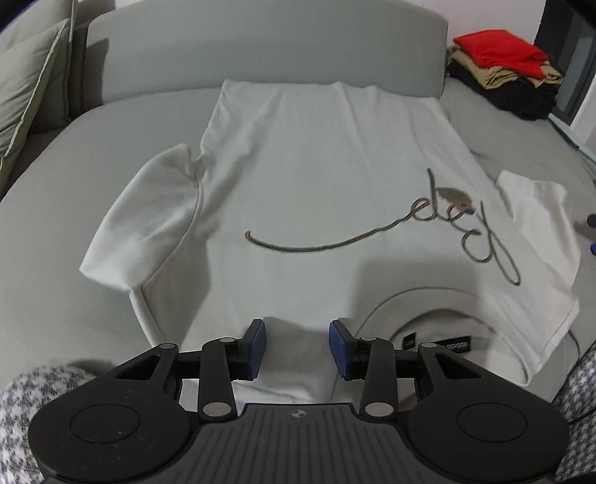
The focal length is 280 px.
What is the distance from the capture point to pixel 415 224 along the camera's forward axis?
0.252 m

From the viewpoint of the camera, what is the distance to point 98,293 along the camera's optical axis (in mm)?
180

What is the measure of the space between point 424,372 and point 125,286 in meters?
0.172

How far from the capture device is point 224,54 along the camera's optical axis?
447mm

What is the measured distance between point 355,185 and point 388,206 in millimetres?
43

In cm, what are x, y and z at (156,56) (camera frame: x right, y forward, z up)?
(-33.1, 42.8, 46.7)

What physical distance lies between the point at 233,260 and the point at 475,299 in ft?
0.633

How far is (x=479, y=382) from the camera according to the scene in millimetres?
64

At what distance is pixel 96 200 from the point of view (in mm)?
254

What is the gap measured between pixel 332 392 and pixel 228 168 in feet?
0.826

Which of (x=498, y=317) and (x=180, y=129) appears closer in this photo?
(x=498, y=317)

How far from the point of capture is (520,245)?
0.814ft

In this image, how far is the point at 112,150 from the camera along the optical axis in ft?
1.054

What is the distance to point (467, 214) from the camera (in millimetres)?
273

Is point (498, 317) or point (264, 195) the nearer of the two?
point (498, 317)

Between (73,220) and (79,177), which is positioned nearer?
(73,220)

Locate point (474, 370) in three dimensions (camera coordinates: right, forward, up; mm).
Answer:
(55, 72, -34)

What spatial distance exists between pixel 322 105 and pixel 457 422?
0.471 m

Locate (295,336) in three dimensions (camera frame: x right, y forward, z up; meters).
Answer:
(-0.005, 0.172, -0.046)

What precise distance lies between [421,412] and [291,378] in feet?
0.360

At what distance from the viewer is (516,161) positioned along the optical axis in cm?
33.5

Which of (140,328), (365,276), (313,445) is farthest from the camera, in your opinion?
(365,276)

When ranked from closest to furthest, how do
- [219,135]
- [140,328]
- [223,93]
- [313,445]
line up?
[313,445]
[140,328]
[219,135]
[223,93]
